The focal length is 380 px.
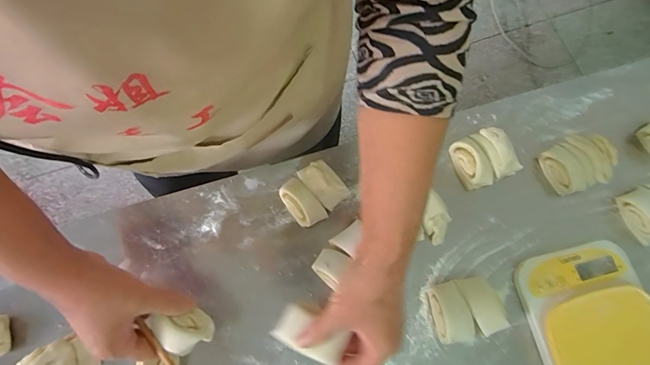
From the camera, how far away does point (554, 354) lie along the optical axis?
1.499 ft

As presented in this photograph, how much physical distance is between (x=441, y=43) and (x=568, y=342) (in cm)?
39.7

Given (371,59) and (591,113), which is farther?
(591,113)

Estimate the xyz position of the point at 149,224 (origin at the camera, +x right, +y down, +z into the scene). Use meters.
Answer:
(-0.234, 0.056, 0.512)

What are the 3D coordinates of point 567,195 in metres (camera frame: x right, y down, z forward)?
(0.330, 0.018, 0.520)

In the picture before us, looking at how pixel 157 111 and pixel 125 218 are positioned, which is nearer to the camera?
pixel 157 111

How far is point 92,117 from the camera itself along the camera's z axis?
0.19 metres

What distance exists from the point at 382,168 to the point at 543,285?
1.041 ft

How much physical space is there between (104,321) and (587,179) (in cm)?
58.6

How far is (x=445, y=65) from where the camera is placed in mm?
288

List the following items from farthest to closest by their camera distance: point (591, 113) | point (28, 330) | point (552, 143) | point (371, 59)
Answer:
point (591, 113) > point (552, 143) > point (28, 330) > point (371, 59)

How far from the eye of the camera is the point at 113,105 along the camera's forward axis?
18.5 cm

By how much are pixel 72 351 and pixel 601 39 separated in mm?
1868

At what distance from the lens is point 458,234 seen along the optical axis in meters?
0.51

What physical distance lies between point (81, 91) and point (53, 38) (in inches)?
1.36

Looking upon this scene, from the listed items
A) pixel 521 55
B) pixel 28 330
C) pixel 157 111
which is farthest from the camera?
pixel 521 55

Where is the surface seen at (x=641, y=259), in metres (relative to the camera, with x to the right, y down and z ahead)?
(0.412, 0.100, 0.500)

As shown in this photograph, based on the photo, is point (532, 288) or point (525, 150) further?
point (525, 150)

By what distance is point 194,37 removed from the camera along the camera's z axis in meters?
0.17

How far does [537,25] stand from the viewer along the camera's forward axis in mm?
1452

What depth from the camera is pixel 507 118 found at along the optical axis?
0.56m

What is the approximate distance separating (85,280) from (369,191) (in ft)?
0.85

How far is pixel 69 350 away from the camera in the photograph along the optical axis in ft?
1.43
